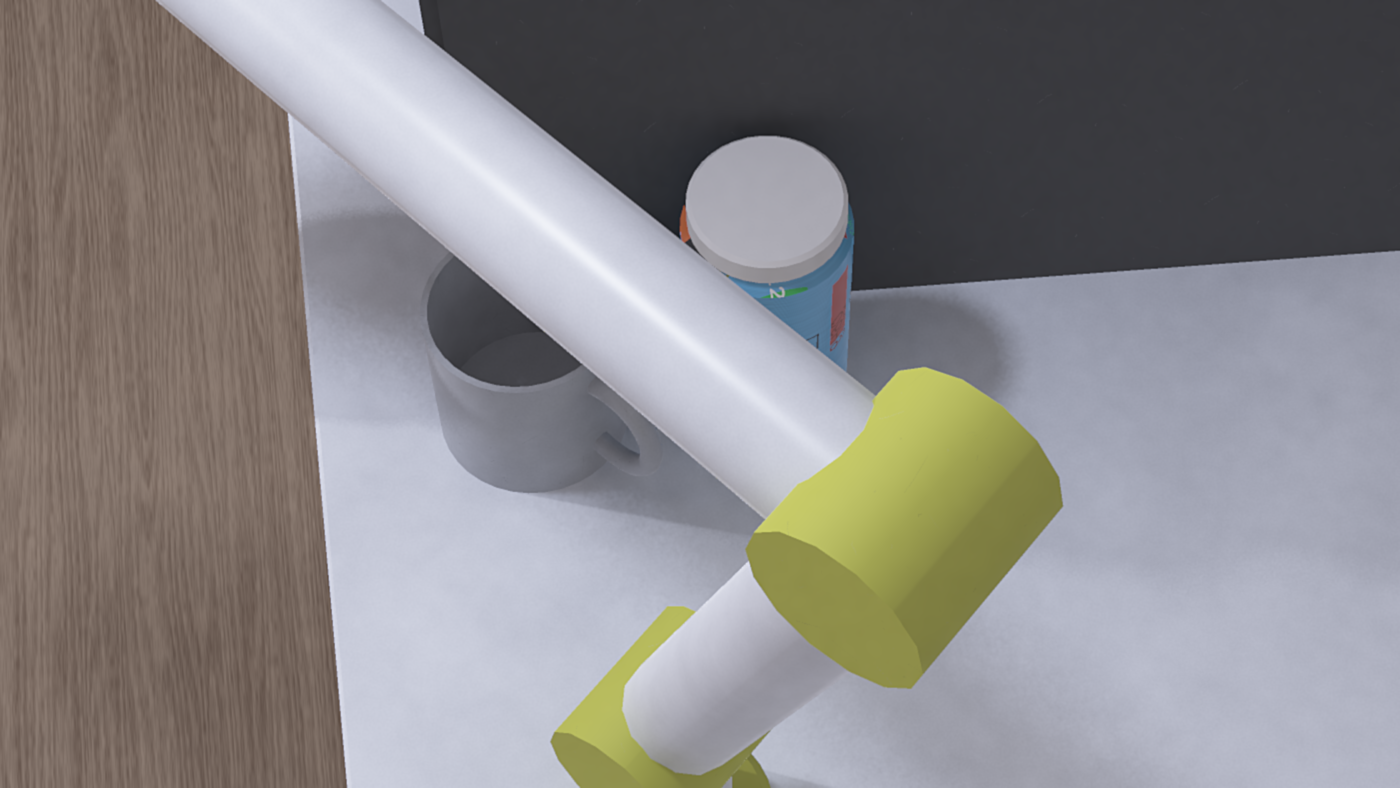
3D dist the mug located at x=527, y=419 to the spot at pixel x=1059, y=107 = 10.4 in.
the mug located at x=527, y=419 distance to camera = 45.2 in.
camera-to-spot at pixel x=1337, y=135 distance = 46.5 in.
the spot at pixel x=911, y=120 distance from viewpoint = 45.2 in.
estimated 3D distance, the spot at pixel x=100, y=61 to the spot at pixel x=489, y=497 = 47.7 in.
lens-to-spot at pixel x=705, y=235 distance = 43.5 in.
